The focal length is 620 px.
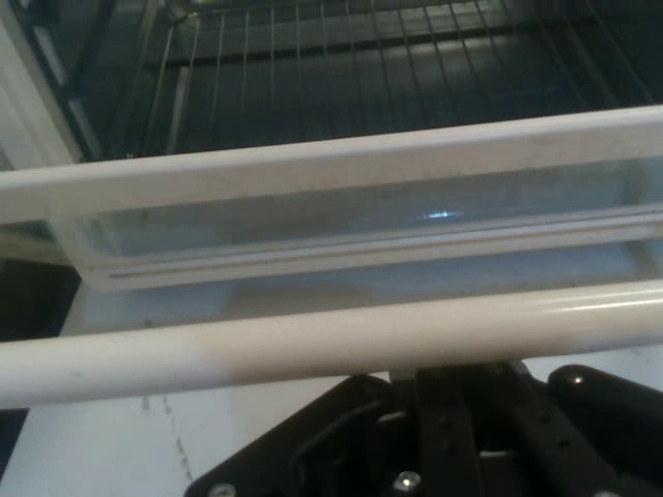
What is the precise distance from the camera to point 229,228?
1.230 feet

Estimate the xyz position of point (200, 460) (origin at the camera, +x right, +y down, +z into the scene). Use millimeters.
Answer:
(-75, 121, 359)

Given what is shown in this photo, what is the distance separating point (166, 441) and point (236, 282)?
12.0 cm

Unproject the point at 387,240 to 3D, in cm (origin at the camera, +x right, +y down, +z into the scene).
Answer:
(3.4, -0.4, 38.2)

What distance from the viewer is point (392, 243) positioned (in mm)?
380

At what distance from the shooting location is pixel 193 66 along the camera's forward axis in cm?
55.6

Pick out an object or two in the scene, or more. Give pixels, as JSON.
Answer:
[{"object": "wire rack", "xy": [363, 63]}, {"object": "handle bar", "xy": [312, 346]}]

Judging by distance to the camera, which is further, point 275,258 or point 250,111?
point 250,111

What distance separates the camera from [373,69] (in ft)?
1.782

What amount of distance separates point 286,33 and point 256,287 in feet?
0.874

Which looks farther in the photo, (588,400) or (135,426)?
(135,426)

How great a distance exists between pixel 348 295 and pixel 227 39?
0.902 ft

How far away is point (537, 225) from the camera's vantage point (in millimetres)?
380

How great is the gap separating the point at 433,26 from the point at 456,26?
2.0 centimetres

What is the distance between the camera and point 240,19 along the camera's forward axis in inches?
22.65

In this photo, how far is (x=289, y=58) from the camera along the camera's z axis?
557 millimetres

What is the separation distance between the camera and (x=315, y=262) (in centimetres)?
38.3
